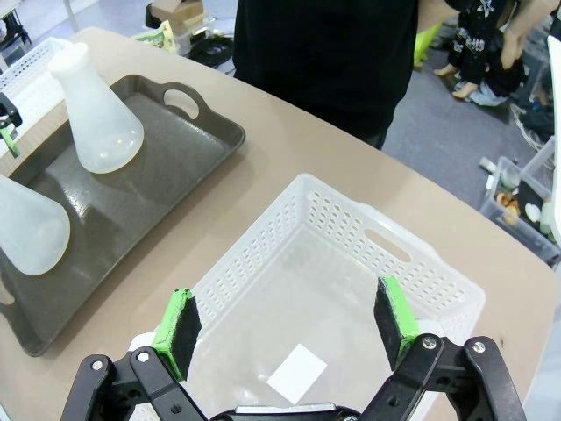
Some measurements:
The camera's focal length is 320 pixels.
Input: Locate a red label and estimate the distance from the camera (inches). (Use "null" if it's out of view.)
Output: null
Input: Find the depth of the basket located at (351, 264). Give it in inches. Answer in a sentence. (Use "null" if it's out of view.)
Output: Along the camera's viewing axis, the basket located at (351, 264) is 13.4in out.
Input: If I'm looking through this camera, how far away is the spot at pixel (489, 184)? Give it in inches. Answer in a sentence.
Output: The range from the camera to the spot at pixel (489, 184) is 53.3in.
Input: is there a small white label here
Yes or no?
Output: yes
